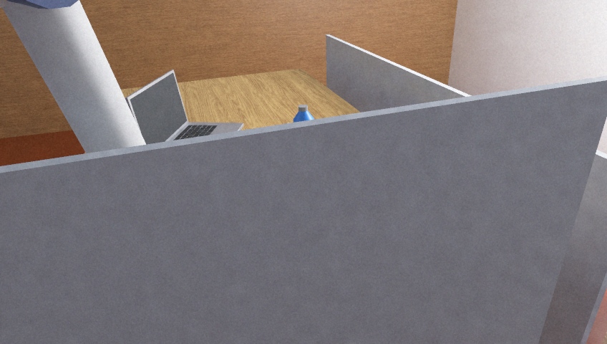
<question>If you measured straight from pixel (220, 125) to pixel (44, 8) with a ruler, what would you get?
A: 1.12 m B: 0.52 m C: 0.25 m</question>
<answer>A</answer>
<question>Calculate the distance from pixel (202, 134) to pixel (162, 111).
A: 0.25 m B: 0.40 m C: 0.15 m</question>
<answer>C</answer>
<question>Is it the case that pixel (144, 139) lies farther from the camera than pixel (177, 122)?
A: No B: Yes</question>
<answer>A</answer>
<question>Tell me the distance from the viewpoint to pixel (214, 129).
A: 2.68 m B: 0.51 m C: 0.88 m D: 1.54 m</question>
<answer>D</answer>
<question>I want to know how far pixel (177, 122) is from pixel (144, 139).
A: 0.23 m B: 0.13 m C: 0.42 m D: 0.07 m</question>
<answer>A</answer>
